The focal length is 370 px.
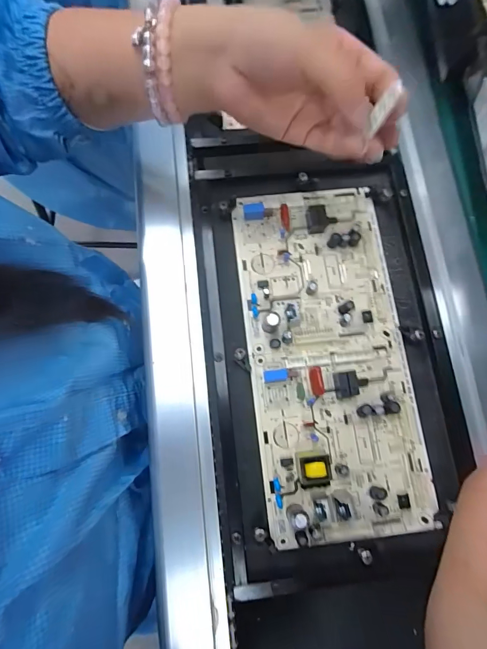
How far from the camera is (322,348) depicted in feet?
1.014

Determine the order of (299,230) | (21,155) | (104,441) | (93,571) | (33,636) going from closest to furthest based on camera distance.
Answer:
(33,636) → (93,571) → (104,441) → (21,155) → (299,230)

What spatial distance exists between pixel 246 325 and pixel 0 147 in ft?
0.725

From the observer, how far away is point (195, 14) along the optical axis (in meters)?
0.221

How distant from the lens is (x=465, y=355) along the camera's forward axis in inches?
12.30

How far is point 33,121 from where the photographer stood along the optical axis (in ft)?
0.824

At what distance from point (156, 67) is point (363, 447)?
0.303m

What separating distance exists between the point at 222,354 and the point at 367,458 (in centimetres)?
14.0

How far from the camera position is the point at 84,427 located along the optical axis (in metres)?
0.230

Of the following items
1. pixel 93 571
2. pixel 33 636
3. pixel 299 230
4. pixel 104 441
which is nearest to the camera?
pixel 33 636

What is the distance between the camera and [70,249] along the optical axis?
10.97 inches

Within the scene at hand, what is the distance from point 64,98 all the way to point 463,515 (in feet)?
1.075

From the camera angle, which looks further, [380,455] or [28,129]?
[380,455]

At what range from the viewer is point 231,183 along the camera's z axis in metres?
0.336

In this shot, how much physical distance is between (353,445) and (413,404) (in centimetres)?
6.0

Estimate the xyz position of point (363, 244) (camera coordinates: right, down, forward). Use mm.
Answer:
(107, -71, 328)

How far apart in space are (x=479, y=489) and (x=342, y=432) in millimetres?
139

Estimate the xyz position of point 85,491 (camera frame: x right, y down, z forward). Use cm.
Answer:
(-9.5, 10.0, 22.2)

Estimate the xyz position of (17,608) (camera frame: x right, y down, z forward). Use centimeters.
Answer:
(-10.2, 12.8, 16.7)

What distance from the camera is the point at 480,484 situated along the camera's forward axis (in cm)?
15.9

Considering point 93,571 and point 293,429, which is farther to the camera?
point 293,429

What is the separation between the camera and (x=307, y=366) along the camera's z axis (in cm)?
30.4

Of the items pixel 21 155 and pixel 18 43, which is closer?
pixel 18 43
